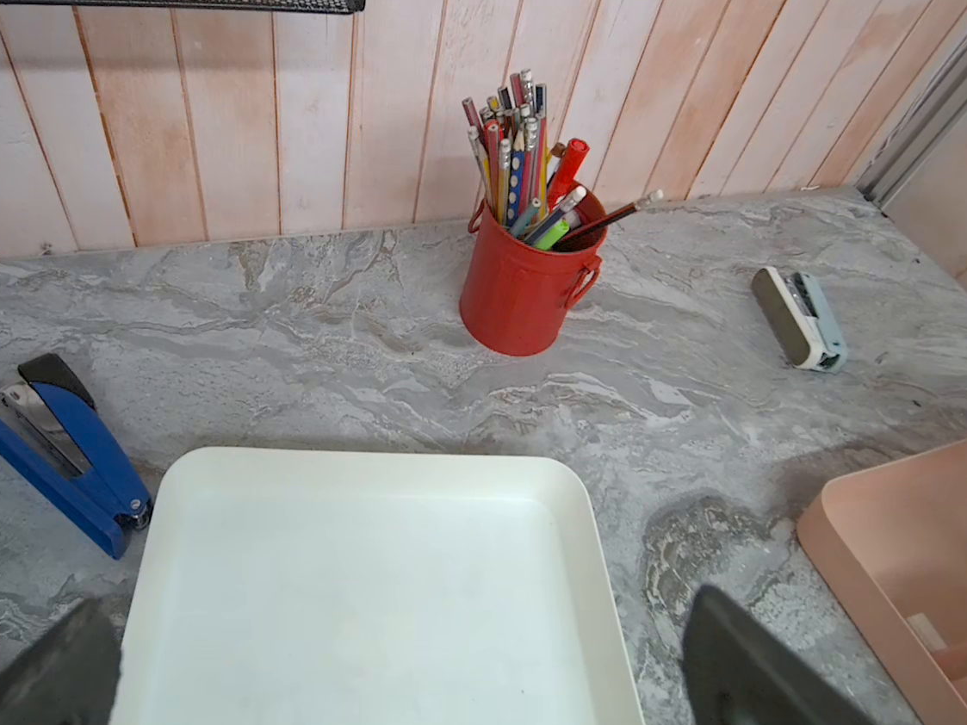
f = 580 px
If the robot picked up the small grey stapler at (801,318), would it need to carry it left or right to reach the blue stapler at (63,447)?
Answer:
Left.
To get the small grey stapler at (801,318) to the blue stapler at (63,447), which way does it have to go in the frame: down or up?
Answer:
Down.
